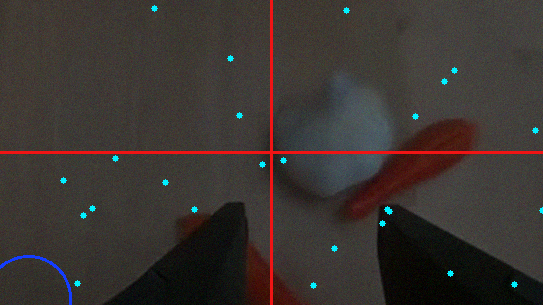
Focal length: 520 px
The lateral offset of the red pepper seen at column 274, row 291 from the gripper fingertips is 0.7 cm to the left.
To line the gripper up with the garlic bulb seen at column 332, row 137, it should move 0.9 cm to the right and 0.4 cm up.
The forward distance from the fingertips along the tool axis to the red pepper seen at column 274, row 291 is 2.8 cm.
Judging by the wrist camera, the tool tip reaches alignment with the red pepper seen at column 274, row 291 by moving down.
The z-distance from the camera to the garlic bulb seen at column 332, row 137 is 14.7 cm.
